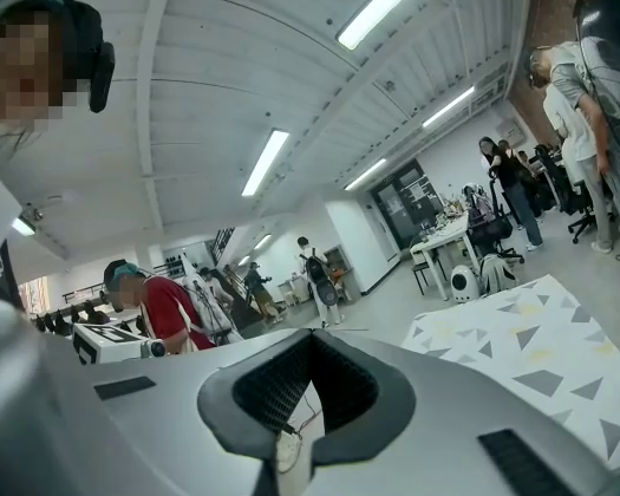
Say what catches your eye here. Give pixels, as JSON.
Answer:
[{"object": "tablecloth", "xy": [541, 352]}]

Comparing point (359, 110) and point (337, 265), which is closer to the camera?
point (359, 110)

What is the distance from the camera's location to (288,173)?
3013 millimetres

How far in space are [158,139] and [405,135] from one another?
4.344 meters

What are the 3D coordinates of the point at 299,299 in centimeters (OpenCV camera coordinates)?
(-31.1, 150.3, 510.4)

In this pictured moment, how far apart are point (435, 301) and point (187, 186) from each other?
156.31 inches

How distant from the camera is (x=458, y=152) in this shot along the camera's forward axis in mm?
3439

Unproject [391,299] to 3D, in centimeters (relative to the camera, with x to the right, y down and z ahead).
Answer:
(149.8, 95.2, 306.1)

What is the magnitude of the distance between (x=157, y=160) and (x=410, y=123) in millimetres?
4517

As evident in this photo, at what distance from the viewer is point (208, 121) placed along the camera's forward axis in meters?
1.546

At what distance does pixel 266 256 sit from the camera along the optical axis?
20.011 feet

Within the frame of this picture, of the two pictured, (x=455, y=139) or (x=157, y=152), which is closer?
(x=157, y=152)

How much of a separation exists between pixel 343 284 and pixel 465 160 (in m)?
4.465

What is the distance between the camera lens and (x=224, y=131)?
70.68 inches

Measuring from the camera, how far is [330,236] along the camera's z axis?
4.424 metres

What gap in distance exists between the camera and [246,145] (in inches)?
86.34

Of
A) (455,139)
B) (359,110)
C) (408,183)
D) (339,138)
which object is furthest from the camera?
(408,183)

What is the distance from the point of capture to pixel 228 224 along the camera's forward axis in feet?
12.435
